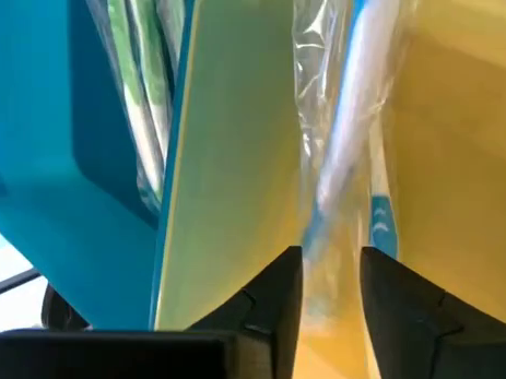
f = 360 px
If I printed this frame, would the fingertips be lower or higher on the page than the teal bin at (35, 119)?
The fingertips are lower in the frame.
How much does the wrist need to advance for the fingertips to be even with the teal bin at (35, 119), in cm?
The approach-axis offset between the TCP and the teal bin at (35, 119) is 14.8 cm.
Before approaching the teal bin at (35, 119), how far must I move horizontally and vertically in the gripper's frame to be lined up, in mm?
Aligning the claw with the teal bin at (35, 119) in the gripper frame takes 191 mm to the left and 25 mm up.
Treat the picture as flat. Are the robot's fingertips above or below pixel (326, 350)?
In the picture, the robot's fingertips are above pixel (326, 350).
